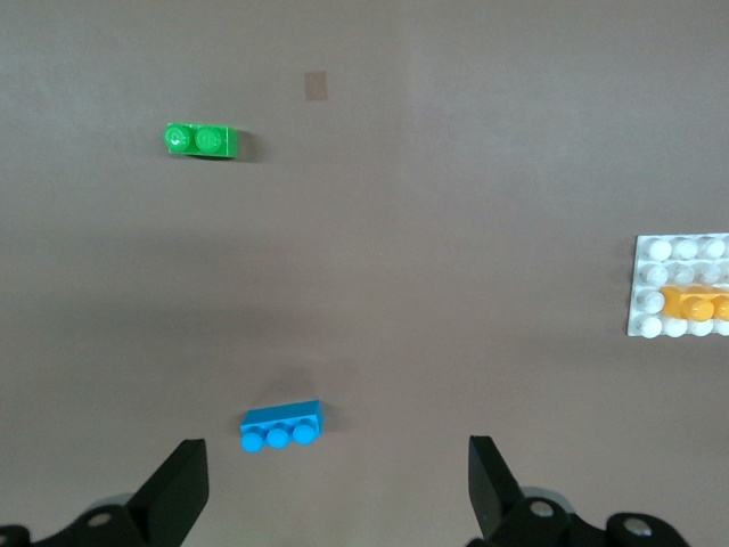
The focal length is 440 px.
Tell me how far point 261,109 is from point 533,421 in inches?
20.16

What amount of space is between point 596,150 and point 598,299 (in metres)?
0.178

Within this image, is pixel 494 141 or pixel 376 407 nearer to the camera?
pixel 494 141

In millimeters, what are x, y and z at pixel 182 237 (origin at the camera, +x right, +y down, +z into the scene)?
(-218, -48, 518)

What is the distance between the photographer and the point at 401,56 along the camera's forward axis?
1.569 feet

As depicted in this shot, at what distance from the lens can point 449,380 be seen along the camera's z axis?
56.4 cm

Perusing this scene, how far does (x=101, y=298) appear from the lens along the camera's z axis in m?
0.532

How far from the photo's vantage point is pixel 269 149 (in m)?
0.498

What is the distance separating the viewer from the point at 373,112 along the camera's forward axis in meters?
0.491

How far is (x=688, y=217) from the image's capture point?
1.718 feet

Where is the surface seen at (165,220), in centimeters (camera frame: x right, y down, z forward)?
(-23.6, -6.8, 51.3)

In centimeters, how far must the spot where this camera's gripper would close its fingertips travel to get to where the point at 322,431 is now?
43.8

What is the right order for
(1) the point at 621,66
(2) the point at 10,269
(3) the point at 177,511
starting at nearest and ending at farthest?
(3) the point at 177,511 < (1) the point at 621,66 < (2) the point at 10,269

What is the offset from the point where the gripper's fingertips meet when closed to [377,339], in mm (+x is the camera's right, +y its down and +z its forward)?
(22, 13, 385)

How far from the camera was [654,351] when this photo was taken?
1.840 ft

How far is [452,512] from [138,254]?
53.4 cm

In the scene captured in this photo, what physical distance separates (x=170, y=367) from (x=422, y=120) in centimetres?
42.8

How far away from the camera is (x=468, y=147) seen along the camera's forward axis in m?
0.500

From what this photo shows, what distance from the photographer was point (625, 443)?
1.933ft

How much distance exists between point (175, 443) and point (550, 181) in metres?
0.575

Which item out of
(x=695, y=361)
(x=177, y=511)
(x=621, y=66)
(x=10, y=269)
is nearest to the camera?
(x=177, y=511)

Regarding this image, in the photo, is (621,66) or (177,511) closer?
(177,511)

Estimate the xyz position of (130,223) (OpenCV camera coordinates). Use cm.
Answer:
(-27.8, -6.4, 51.3)

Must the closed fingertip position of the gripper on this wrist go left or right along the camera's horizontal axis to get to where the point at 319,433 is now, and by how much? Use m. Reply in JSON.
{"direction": "left", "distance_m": 0.049}

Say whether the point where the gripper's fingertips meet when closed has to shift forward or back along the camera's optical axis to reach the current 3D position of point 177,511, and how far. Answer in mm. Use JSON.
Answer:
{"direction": "back", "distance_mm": 32}

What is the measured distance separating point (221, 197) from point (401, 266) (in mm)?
224
